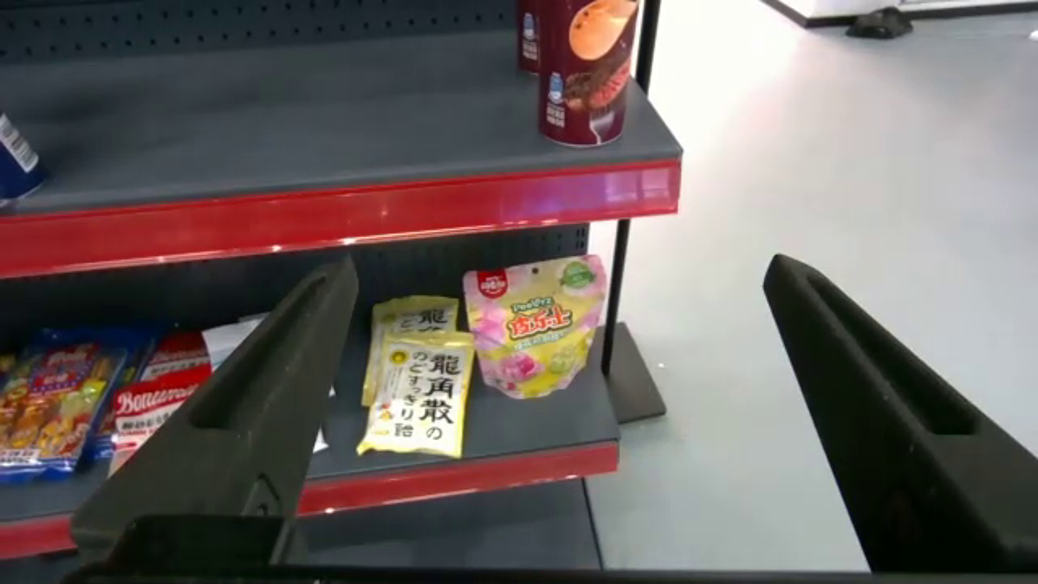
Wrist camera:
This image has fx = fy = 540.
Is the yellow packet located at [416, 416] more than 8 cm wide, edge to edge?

Yes

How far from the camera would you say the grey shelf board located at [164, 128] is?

43.8 cm

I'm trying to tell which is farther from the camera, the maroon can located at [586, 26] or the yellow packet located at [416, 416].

The yellow packet

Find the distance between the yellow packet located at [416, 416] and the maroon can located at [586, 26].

52.6 cm

